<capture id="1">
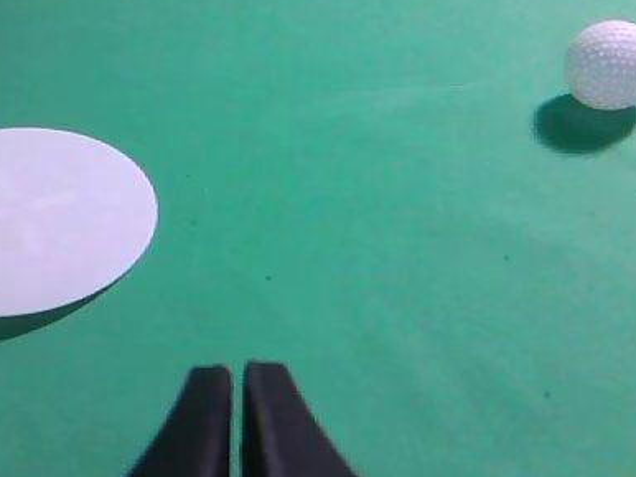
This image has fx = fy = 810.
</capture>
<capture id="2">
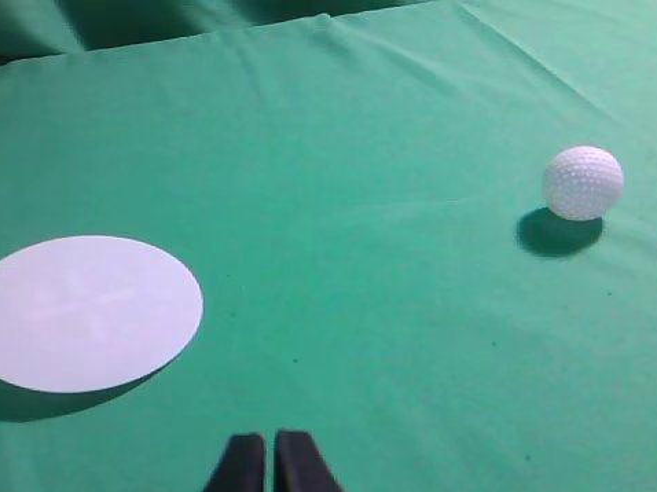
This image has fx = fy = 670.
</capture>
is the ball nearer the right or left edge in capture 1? right
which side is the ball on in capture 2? right
